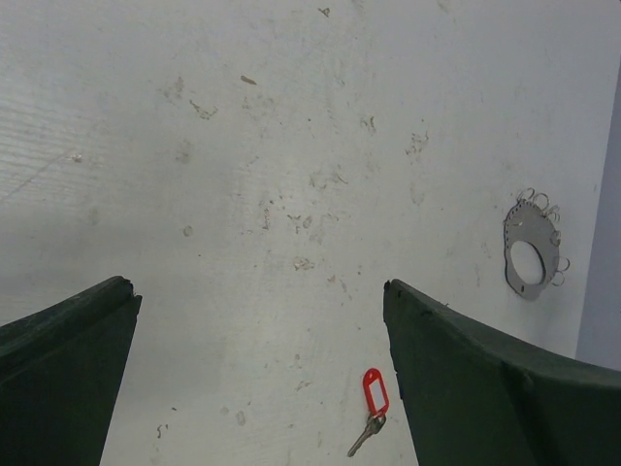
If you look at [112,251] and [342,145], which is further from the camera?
[342,145]

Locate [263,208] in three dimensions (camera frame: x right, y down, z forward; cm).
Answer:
(-3.4, -1.8, 30.0)

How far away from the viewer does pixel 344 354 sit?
1.215ft

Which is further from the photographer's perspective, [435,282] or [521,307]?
[521,307]

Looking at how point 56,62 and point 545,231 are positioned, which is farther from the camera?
point 545,231

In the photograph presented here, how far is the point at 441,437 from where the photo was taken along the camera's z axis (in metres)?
0.098

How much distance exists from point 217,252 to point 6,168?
13.0 cm

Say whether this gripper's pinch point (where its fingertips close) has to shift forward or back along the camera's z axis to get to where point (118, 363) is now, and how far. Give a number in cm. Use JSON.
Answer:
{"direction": "back", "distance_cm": 1.9}

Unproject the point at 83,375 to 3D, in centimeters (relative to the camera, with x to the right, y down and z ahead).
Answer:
(-6.0, 3.7, 10.4)

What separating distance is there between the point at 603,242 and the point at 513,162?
383mm

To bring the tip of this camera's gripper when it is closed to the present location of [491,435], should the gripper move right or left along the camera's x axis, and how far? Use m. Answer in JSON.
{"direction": "right", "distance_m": 0.051}

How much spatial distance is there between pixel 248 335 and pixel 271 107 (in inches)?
6.46

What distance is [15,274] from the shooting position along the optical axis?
0.201 meters

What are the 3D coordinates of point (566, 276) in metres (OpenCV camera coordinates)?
(0.396, 0.067, 0.688)

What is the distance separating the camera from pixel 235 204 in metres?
0.284

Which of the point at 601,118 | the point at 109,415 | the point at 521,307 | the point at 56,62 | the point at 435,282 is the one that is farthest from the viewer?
the point at 601,118

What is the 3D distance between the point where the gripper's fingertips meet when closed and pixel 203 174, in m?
0.141

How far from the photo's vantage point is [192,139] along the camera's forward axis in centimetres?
26.0

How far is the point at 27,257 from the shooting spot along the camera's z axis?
8.03 inches

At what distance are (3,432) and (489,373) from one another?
90mm

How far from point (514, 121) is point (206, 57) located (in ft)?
1.365

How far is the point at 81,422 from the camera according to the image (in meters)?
0.103

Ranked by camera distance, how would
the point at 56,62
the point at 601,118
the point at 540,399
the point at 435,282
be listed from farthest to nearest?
the point at 601,118
the point at 435,282
the point at 56,62
the point at 540,399

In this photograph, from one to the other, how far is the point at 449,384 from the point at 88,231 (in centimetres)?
20.4

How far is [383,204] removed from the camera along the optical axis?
1.269 ft

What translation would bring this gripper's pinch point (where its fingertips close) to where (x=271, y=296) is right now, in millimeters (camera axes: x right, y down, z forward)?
(-11, 28, 163)

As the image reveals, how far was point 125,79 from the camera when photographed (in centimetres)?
22.9
